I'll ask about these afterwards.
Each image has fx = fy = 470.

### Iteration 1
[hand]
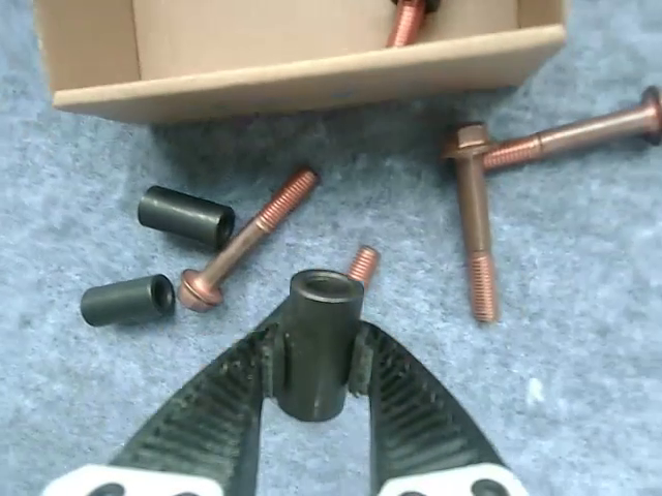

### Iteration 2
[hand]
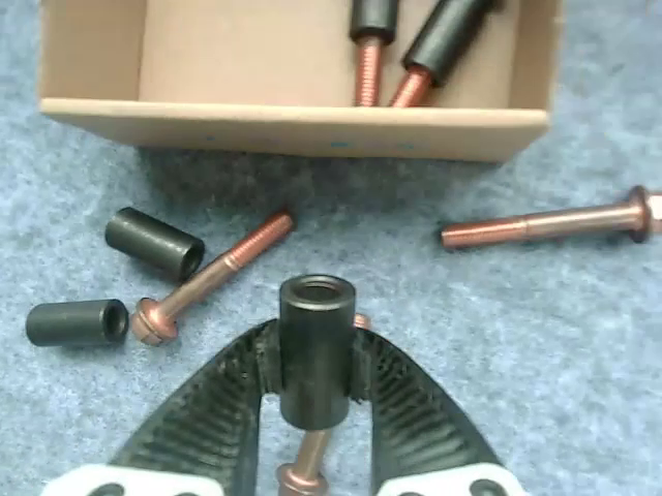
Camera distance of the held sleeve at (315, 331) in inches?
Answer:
Roughly 4.2 in
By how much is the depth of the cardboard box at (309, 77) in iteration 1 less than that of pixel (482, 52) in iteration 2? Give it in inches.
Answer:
1.6 in
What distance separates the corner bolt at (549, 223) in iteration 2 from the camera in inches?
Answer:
Roughly 6.4 in
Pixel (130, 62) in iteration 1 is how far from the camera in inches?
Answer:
Roughly 7.3 in
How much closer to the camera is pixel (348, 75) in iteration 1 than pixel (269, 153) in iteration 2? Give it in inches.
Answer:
2.0 in
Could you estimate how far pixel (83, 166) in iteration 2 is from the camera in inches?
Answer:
Roughly 7.9 in
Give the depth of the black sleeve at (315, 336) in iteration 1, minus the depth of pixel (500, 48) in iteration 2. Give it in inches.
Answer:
-2.5 in
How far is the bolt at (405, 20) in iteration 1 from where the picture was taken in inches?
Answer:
Roughly 6.3 in
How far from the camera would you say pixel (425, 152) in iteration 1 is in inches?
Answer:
Roughly 7.1 in
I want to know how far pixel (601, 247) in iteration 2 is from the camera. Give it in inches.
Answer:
Roughly 6.7 in
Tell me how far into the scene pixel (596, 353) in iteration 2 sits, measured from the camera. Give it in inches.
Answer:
Roughly 6.7 in
